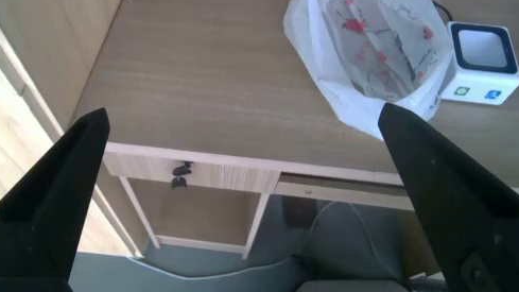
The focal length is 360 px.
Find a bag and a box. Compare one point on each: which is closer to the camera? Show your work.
Bag: at (366, 34), depth ≈ 58.6 cm
Box: at (482, 80), depth ≈ 48.5 cm
Comparison: 48.5 < 58.6
Closer: box
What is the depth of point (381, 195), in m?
0.549
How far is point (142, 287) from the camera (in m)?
1.003
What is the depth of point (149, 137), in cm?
48.0
